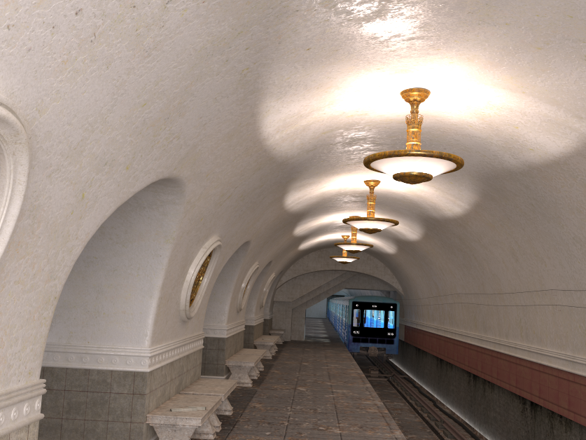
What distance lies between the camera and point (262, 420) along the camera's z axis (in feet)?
30.6

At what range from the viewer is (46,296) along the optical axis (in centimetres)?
400

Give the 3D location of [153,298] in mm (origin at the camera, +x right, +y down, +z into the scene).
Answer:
(-1530, 866, 6836)

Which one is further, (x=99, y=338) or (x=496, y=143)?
(x=496, y=143)

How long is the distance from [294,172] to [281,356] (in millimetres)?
11603

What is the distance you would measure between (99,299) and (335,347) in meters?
18.2

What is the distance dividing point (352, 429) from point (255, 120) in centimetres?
522

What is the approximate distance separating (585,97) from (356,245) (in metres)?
10.3

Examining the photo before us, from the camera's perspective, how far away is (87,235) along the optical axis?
4.33m

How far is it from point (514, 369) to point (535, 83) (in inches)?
296

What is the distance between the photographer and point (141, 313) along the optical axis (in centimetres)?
685

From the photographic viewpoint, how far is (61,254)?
13.2ft

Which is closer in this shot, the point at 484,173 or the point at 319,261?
the point at 484,173

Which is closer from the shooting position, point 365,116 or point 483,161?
point 365,116

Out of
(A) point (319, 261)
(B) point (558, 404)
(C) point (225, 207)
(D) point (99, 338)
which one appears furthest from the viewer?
(A) point (319, 261)

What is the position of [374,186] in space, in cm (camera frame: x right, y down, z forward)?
(147, -61, 1111)

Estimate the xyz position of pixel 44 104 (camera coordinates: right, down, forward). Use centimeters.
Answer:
(-120, -56, 302)

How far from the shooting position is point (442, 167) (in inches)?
240

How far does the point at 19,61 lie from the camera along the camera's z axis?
266 cm

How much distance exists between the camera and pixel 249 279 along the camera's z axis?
14780 mm

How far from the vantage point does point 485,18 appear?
466cm

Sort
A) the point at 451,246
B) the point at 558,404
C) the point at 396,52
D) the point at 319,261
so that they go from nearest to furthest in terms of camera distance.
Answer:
1. the point at 396,52
2. the point at 558,404
3. the point at 451,246
4. the point at 319,261

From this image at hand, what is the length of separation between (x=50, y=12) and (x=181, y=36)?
1063mm
